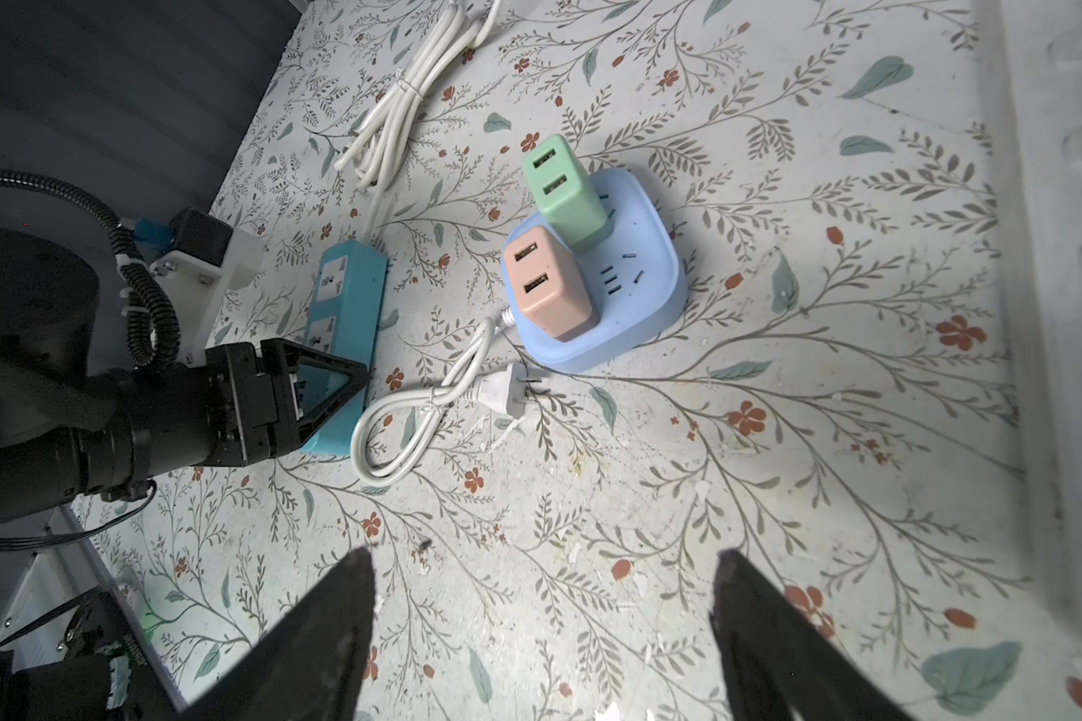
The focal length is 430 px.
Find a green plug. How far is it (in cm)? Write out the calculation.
Pixel: (568, 204)
Opposite edges: (540, 212), (590, 179)
Span in the image = sqrt((590 - 540)^2 + (212 - 179)^2) = 60 px
Physical span ≈ 2.8 cm
Distance = focal length * physical span / span in the image = 430 * 2.8 / 60 = 20.1 cm
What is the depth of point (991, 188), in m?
0.19
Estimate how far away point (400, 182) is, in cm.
40.4
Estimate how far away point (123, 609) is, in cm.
41.0
